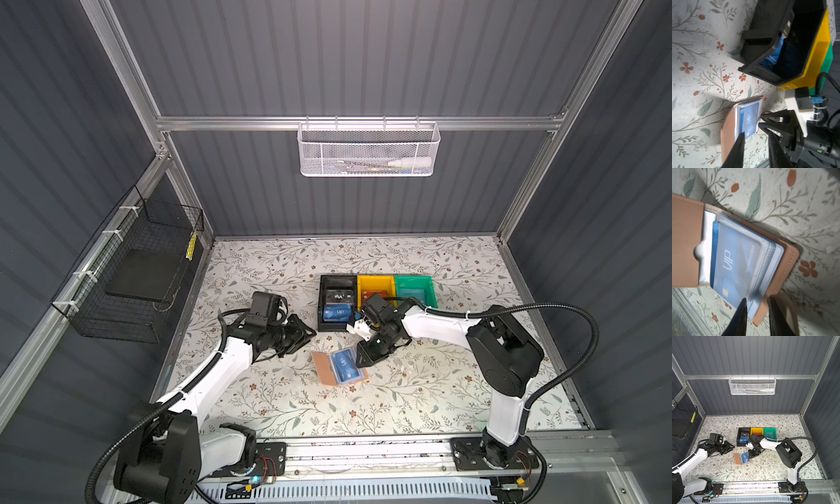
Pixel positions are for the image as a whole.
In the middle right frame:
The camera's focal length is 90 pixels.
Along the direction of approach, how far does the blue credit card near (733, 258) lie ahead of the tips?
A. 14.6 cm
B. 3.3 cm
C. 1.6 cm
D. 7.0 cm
C. 1.6 cm

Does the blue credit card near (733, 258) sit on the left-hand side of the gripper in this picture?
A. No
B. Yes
B. Yes

